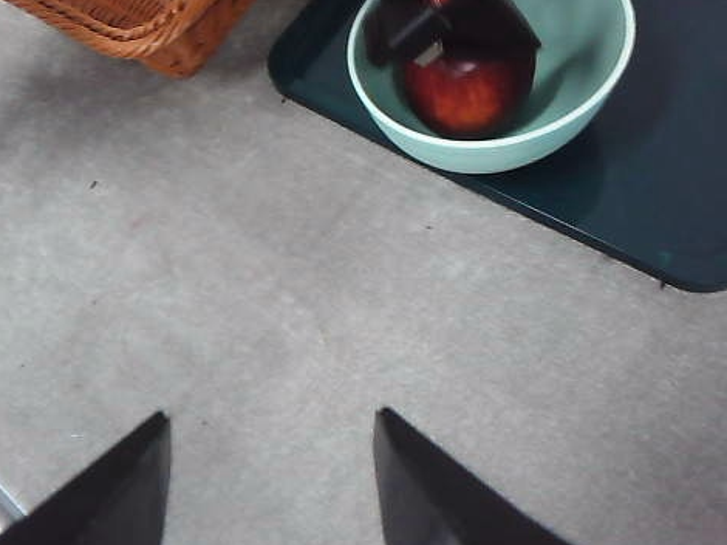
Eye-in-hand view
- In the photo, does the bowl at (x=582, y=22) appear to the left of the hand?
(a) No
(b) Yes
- a
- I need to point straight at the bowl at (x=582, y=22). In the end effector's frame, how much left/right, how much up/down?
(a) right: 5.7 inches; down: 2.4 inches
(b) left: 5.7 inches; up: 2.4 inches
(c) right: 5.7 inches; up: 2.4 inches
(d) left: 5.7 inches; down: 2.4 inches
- c
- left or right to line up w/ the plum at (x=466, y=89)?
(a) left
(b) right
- b
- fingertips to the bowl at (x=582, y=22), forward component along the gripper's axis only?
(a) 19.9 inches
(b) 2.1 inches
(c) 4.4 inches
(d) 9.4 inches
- d
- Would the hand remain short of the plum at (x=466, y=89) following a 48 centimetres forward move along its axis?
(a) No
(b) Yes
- a
